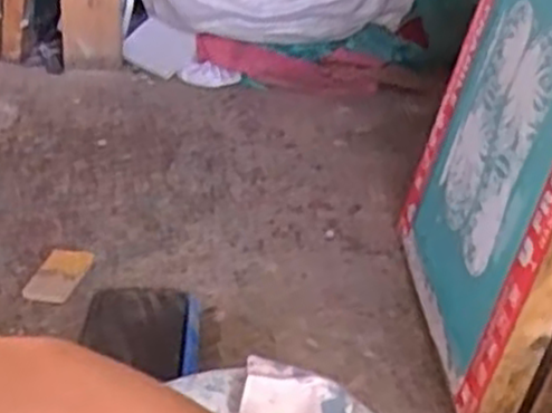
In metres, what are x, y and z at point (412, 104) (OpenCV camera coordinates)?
(0.232, -0.173, 1.451)

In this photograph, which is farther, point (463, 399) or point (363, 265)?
point (363, 265)

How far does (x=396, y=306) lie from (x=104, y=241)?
1.181 ft

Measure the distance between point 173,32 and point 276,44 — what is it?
0.207 metres

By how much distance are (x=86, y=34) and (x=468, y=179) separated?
80.3 centimetres

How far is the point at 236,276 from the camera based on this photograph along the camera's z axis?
102.7cm

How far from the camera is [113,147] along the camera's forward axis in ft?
4.130

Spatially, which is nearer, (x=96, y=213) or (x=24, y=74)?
(x=96, y=213)

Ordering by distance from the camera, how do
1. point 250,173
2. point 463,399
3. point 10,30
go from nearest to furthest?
point 463,399 → point 250,173 → point 10,30

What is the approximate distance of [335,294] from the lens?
102.4cm

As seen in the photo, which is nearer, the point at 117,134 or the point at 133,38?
the point at 117,134

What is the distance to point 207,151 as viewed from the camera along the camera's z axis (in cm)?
127.2

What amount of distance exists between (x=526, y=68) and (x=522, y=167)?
0.344ft

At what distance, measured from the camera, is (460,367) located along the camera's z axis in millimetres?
836

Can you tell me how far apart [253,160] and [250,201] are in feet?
0.403

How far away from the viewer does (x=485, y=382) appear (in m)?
0.778

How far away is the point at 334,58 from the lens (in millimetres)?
1480

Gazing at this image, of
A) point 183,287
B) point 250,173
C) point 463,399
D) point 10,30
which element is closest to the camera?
point 463,399

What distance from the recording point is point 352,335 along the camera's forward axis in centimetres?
95.5

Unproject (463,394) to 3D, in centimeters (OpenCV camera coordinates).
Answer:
(17.4, 17.4, 81.9)

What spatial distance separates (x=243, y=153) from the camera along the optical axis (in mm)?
1270

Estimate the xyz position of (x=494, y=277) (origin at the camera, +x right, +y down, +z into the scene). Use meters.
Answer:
(0.202, 0.065, 0.804)

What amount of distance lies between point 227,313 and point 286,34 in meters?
0.615
